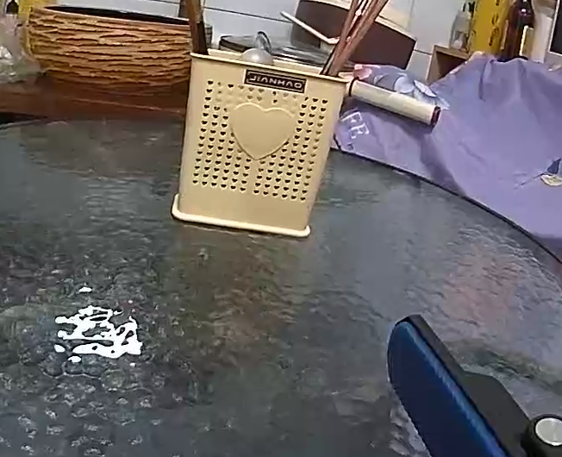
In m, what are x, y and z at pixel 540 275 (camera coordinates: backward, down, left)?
(-0.549, 0.059, -0.296)

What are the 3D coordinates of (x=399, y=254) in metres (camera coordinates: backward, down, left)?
(-0.527, 0.028, -0.120)

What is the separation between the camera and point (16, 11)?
102.9 cm

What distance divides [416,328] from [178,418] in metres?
0.189

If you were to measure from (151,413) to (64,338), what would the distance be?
0.079 meters

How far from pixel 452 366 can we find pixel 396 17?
1274 mm

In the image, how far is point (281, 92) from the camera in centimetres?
44.9

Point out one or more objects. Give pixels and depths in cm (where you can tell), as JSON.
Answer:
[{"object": "wicker basket", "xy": [105, 47], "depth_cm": 85.2}, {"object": "cream utensil holder", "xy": [250, 143], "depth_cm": 46.6}, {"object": "round glass table", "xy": [23, 246]}]

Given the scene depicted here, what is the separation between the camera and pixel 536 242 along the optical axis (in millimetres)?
651

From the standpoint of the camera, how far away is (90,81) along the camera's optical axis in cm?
89.5

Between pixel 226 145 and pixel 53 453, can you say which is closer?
pixel 53 453

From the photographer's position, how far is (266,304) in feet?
1.279

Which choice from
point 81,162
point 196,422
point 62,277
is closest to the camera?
point 196,422

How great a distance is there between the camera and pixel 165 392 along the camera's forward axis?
0.278 metres

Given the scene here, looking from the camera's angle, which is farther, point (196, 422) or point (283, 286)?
point (283, 286)

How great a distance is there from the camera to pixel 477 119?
3.574 feet

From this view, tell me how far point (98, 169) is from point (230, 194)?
184mm

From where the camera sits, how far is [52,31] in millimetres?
847
